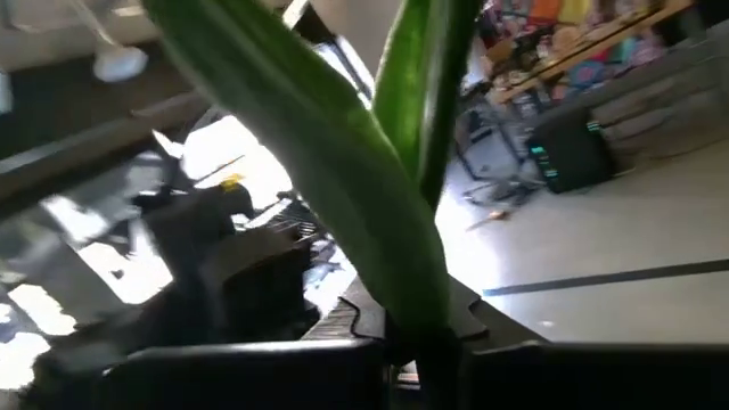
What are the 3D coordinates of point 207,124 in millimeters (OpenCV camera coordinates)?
(-1672, -829, 3770)

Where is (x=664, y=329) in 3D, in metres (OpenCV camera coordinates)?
(1.152, 0.488, 1.439)

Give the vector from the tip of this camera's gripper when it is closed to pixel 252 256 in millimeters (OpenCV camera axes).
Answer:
(-75, 9, 91)

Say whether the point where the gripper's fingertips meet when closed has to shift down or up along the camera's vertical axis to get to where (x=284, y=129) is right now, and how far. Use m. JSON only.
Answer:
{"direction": "up", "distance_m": 0.033}

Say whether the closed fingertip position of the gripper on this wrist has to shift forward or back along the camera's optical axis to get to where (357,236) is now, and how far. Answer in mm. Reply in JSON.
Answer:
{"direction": "back", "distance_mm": 31}

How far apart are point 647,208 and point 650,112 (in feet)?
3.612

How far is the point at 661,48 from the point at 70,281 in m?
3.624

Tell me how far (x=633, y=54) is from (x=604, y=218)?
1.406 metres

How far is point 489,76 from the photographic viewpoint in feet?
10.224

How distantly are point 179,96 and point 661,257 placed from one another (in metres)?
4.079

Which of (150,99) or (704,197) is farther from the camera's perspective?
(150,99)

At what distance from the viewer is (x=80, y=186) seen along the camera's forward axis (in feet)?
10.225

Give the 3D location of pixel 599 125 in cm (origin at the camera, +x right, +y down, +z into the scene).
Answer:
(167.7, -58.6, 269.6)

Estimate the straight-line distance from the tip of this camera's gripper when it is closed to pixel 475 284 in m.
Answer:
2.548

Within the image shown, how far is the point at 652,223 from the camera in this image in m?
2.005

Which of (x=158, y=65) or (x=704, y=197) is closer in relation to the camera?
(x=704, y=197)

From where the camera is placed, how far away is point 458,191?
13.617 ft

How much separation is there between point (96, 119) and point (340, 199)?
4.075m

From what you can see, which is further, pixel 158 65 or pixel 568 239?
pixel 158 65

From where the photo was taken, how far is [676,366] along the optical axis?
0.036m

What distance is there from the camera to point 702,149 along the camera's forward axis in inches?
90.93

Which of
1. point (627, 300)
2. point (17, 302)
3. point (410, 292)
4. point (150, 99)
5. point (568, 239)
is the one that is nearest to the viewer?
point (410, 292)

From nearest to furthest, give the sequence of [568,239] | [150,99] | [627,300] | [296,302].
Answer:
[296,302]
[627,300]
[568,239]
[150,99]

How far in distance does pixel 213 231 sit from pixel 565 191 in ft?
10.201

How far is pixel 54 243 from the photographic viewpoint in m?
0.954

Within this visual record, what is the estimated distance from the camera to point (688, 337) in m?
1.360

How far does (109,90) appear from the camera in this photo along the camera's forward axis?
335.5 cm
